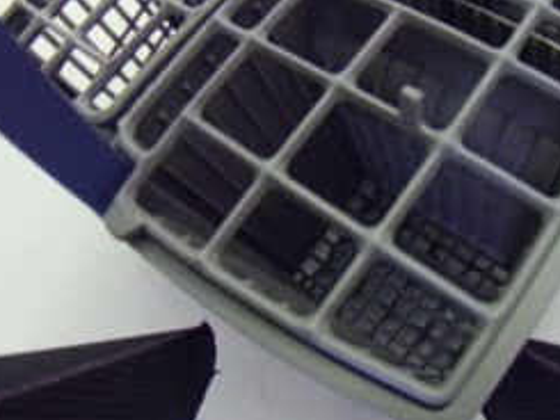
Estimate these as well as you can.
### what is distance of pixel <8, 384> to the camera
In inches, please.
about 2.1 inches

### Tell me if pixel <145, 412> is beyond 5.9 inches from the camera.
no

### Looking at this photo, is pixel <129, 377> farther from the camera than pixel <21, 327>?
no

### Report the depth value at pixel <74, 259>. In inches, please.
about 9.4 inches

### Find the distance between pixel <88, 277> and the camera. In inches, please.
about 9.1 inches

